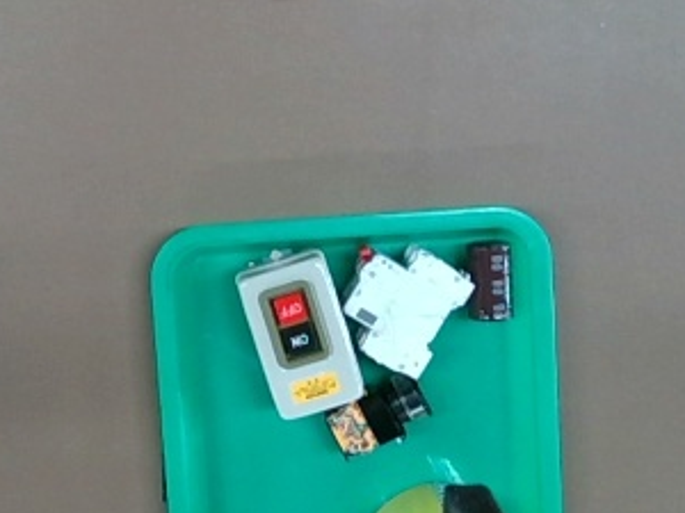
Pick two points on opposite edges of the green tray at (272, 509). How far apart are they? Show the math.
Real span ≈ 26.4 cm
Opposite edges: (166, 468), (557, 441)
Apparent span = √((557 − 166)² + (468 − 441)²) = 392 px
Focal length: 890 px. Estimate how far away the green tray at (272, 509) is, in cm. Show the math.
Distance = focal length × real span ÷ apparent span = 890 × 26.4 ÷ 392 = 59.9 cm
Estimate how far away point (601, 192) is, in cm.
60.1
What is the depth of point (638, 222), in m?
0.603
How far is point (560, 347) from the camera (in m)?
0.610
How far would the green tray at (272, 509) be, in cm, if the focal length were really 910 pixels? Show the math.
Distance = focal length × real span ÷ apparent span = 910 × 26.4 ÷ 392 = 61.3 cm
